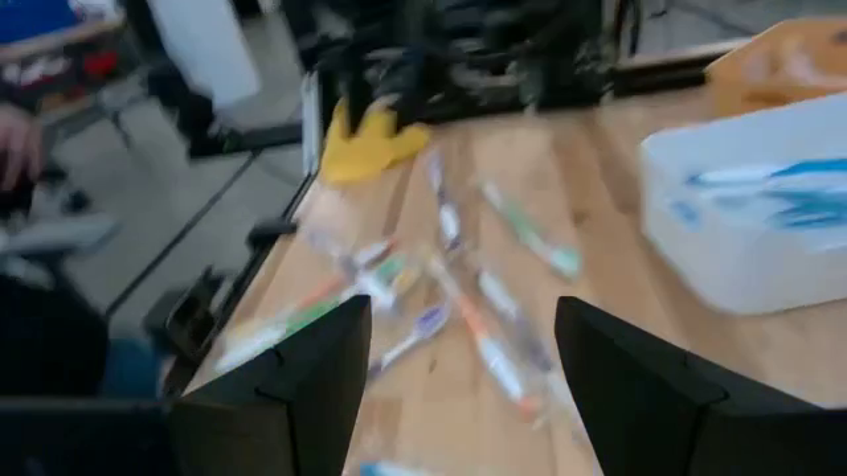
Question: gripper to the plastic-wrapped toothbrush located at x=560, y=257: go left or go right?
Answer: Right.

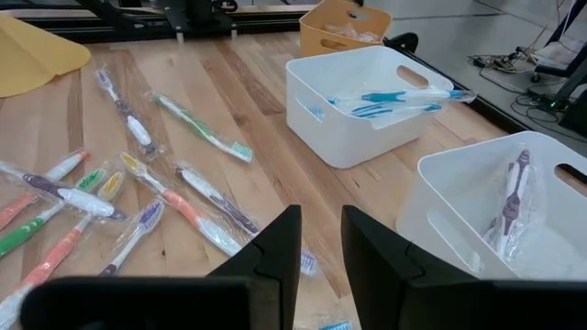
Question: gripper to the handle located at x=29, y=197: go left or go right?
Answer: Left.

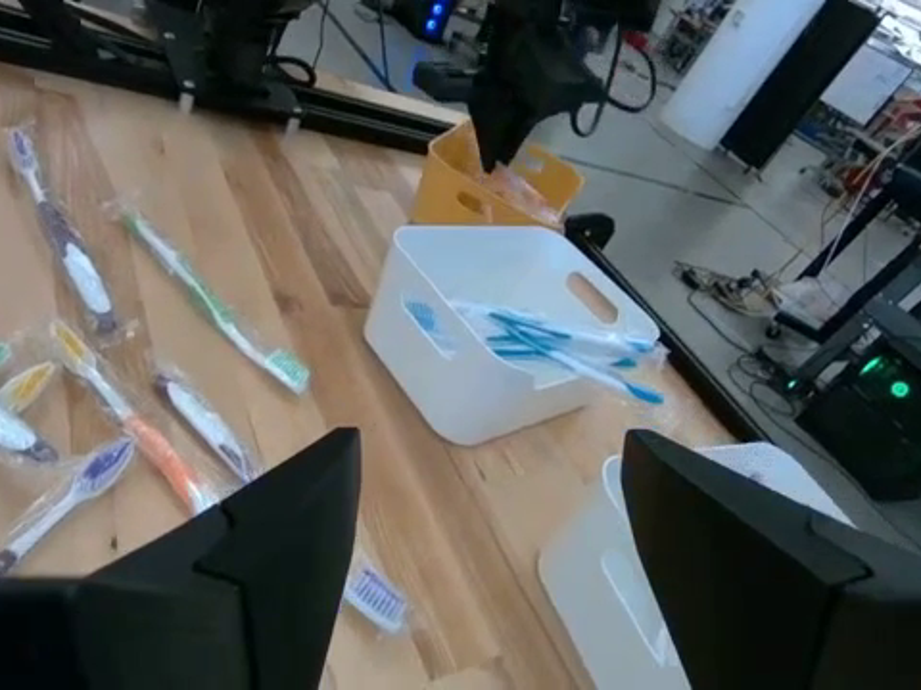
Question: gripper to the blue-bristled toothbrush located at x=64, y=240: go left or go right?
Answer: Left.

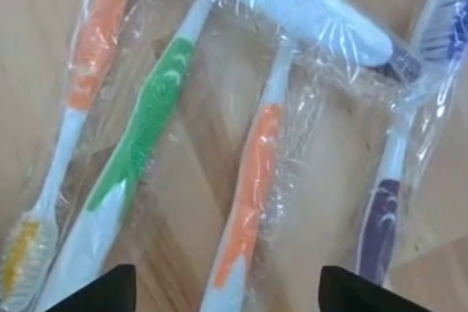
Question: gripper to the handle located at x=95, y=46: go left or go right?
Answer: Left.

